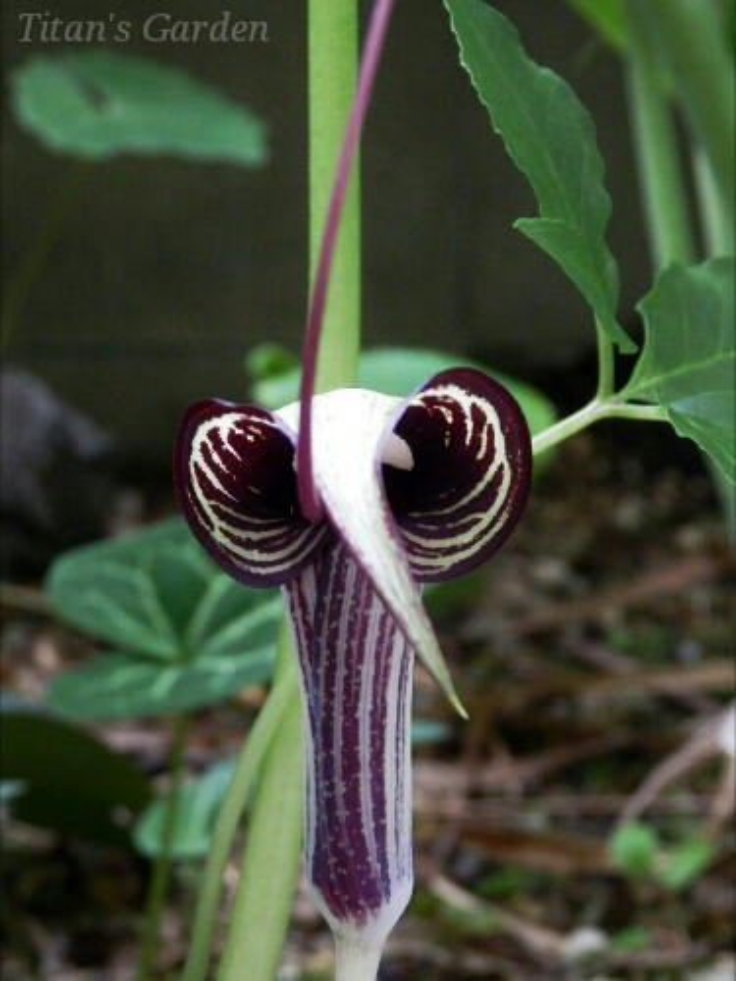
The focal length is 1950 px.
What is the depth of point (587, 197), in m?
0.360
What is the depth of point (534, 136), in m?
0.354
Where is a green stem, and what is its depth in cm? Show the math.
Position in the image: (591, 418)
Edge pixels: (532, 440), (662, 407)
Size in pixels = √((662 - 532)² + (440 - 407)²) = 134 px
Physical size ≈ 2.5 cm
Distance from the camera = focal length × physical size / size in pixels = 1950 × 2.5 / 134 = 36.4 cm
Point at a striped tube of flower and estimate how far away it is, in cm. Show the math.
Position in the image: (358, 593)
Edge pixels: (352, 976), (364, 393)
Size in pixels = √((364 - 352)² + (976 - 393)²) = 583 px
Physical size ≈ 9.2 cm
Distance from the camera = focal length × physical size / size in pixels = 1950 × 9.2 / 583 = 30.8 cm
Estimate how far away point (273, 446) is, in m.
0.300
